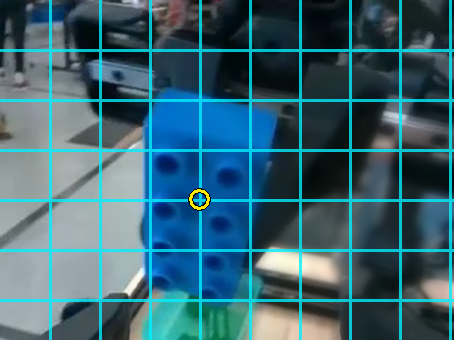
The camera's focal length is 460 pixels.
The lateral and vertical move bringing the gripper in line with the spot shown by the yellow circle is 0.01 m left and 0.02 m up.
